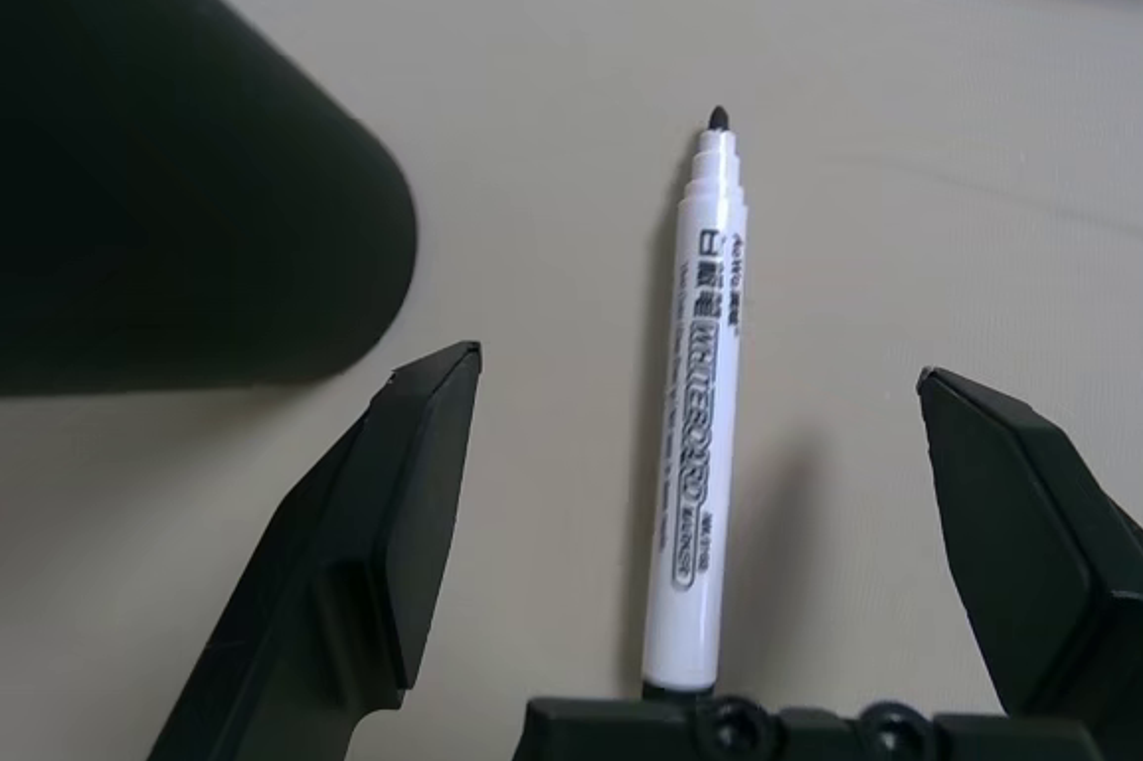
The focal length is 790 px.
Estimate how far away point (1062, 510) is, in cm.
8.5
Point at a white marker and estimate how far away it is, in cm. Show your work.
Position in the image: (699, 439)
Edge pixels: (665, 398), (736, 404)
Size in pixels = sqrt((736 - 665)^2 + (404 - 398)^2) = 71 px
True size ≈ 1.4 cm
Distance from the camera = focal length * true size / size in pixels = 790 * 1.4 / 71 = 15.6 cm
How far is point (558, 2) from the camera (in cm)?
17.0
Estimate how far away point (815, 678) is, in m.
0.149
